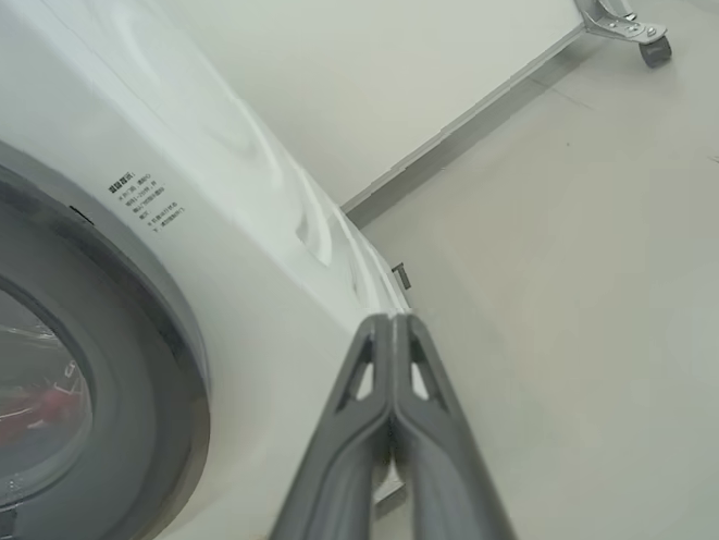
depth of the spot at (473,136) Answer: About 1.086 m.
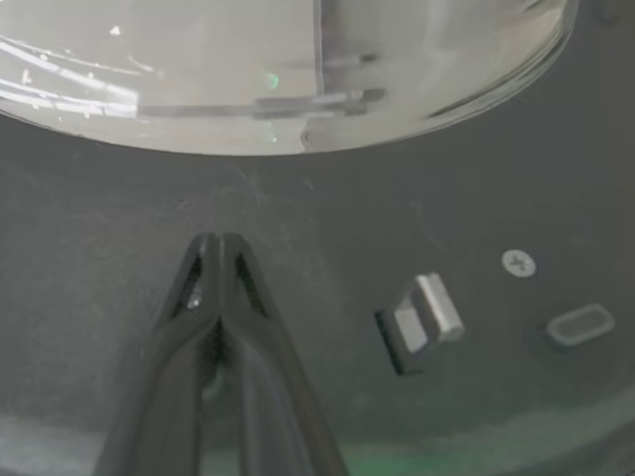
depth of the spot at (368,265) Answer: About 0.121 m.
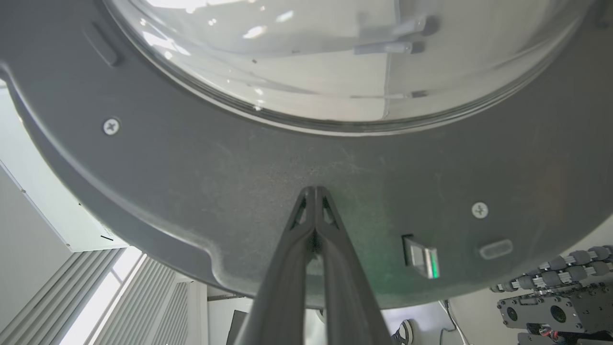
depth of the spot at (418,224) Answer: About 0.121 m.
